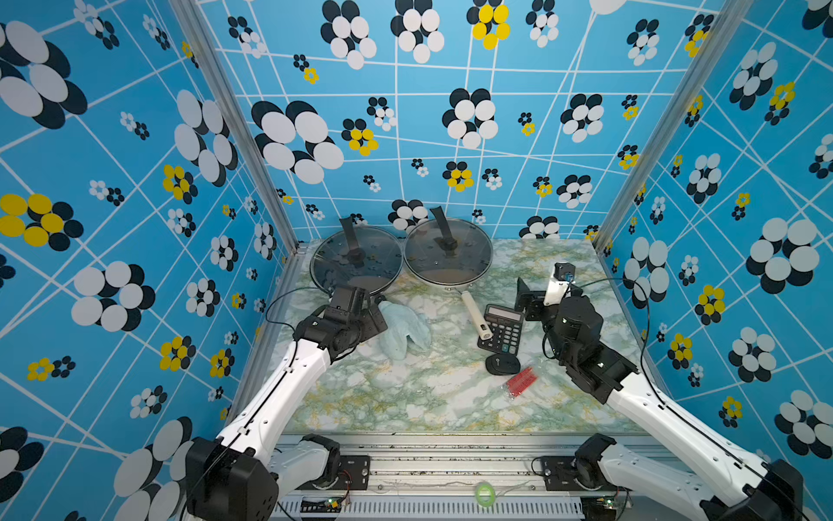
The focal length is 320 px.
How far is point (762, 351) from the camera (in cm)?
66.2
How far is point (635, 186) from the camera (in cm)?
101.6
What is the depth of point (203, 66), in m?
0.764
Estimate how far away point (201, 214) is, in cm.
78.7
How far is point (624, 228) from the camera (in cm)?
111.4
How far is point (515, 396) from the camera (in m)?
0.865
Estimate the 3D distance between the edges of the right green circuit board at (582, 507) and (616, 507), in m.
0.073
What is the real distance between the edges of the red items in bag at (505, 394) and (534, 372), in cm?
10.4
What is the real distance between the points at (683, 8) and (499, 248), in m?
0.769
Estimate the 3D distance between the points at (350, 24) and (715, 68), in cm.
87.2
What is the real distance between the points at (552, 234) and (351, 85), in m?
0.859
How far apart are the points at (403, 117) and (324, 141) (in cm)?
24.7
